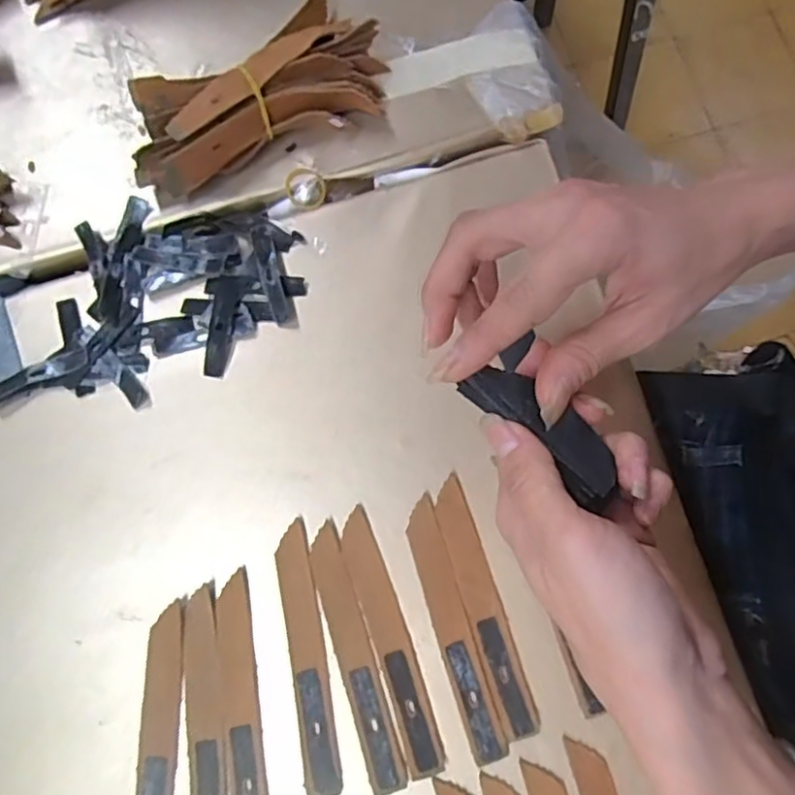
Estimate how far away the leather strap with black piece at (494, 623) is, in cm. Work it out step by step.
Endpoints: (444, 485), (527, 737)
Real size ≈ 13.0 cm
Size in pixels = sqrt((527 - 444)^2 + (737 - 485)^2) = 265 px
Focal length ≈ 650 px
Depth = focal length * real size / size in pixels = 650 * 13.0 / 265 = 31.9 cm
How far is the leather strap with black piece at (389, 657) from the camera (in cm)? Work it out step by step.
Endpoints: (350, 514), (432, 774)
Real size ≈ 13.2 cm
Size in pixels = sqrt((432 - 350)^2 + (774 - 514)^2) = 273 px
Depth = focal length * real size / size in pixels = 650 * 13.2 / 273 = 31.4 cm
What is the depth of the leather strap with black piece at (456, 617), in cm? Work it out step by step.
Endpoints: (415, 507), (494, 761)
Real size ≈ 12.9 cm
Size in pixels = sqrt((494 - 415)^2 + (761 - 507)^2) = 266 px
Depth = focal length * real size / size in pixels = 650 * 12.9 / 266 = 31.5 cm
